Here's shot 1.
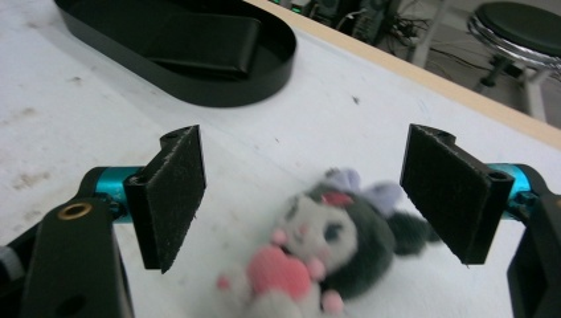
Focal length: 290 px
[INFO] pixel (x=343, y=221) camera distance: 148mm
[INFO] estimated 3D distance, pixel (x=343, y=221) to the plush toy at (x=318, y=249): 19mm
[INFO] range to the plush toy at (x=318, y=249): 144mm
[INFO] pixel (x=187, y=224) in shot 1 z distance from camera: 94mm
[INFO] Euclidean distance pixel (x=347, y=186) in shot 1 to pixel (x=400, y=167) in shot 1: 94mm
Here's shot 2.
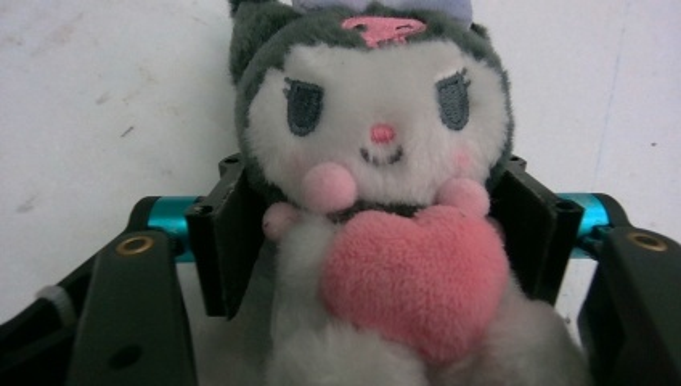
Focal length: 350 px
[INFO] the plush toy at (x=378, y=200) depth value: 64mm
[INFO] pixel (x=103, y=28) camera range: 120mm
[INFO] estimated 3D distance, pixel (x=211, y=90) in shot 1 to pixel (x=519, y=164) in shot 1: 221mm
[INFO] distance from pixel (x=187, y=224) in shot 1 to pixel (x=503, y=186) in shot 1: 91mm
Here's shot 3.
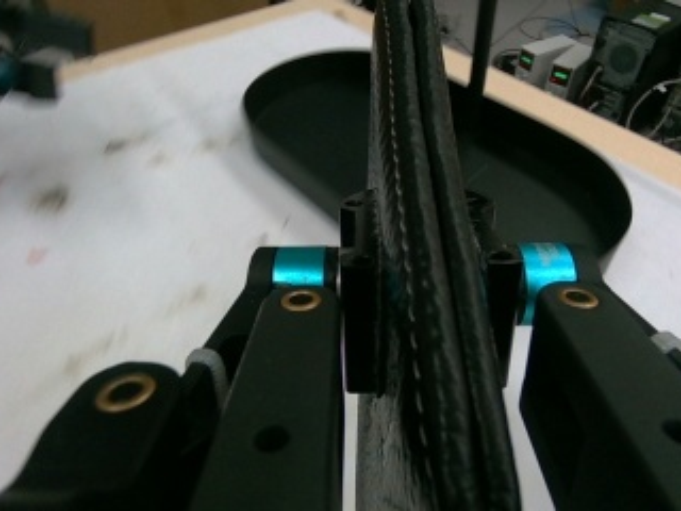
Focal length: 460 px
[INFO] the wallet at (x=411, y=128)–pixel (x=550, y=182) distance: 261mm
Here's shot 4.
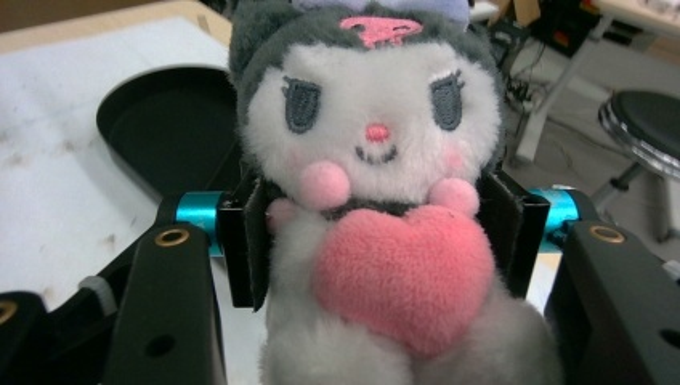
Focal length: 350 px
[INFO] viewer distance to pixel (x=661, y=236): 1286mm
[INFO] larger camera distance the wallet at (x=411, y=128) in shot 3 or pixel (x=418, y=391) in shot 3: The wallet at (x=411, y=128) in shot 3
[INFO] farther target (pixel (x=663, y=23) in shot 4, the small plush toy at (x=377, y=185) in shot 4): Pixel (x=663, y=23) in shot 4
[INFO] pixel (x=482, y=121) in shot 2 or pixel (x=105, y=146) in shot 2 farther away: Pixel (x=105, y=146) in shot 2
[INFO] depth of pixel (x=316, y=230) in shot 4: 80mm
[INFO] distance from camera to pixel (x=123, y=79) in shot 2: 114mm
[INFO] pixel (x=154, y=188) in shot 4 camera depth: 268mm
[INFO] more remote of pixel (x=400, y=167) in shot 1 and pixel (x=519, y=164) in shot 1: Pixel (x=400, y=167) in shot 1
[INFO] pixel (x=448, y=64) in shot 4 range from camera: 84mm
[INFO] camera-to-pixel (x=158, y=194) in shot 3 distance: 335mm
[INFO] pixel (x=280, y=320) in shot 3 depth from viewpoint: 72mm
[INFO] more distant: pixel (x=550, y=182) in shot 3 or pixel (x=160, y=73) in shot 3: Pixel (x=160, y=73) in shot 3
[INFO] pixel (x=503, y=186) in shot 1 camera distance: 72mm
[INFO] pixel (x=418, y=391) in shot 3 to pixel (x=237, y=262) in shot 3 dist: 235mm
